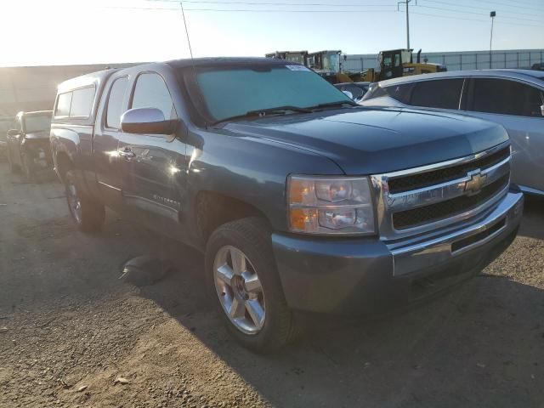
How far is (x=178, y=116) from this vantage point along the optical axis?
3445 millimetres

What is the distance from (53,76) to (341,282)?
139ft

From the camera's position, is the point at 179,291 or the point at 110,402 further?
the point at 179,291

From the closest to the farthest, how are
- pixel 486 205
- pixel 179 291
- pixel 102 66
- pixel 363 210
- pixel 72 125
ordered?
1. pixel 363 210
2. pixel 486 205
3. pixel 179 291
4. pixel 72 125
5. pixel 102 66

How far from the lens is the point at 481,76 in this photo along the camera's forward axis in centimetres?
585

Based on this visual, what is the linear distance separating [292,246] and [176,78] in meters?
1.88

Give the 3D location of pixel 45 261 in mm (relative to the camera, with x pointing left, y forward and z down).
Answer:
(2499, 5117, 633)

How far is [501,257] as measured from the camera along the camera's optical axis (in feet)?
14.0

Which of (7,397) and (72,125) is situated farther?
(72,125)

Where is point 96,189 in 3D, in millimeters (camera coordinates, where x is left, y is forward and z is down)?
(1853, 4898, -148)

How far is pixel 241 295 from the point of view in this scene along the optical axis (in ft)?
9.92

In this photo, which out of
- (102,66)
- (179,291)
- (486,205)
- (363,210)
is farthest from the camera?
(102,66)

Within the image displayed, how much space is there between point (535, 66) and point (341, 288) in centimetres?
3755

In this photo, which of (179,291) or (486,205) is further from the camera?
(179,291)

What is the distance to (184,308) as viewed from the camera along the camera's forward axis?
12.2ft

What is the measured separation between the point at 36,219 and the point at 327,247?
245 inches

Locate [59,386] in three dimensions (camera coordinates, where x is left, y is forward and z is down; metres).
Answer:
(1.28, 2.80, 1.10)

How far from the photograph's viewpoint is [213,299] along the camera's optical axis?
128 inches

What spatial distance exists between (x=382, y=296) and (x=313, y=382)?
0.74 metres

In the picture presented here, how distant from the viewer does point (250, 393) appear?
8.57ft

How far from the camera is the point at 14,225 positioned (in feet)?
22.6

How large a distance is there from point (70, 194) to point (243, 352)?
4147 mm

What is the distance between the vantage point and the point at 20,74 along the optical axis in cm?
3759
